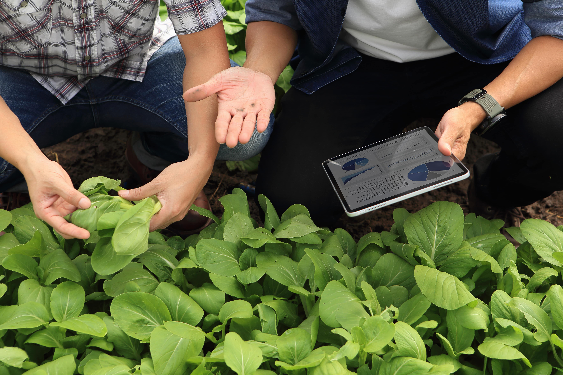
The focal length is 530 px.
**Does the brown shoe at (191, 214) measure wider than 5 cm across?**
yep

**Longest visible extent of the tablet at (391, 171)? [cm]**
22.4

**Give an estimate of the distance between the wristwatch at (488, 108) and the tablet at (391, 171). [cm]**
20.7

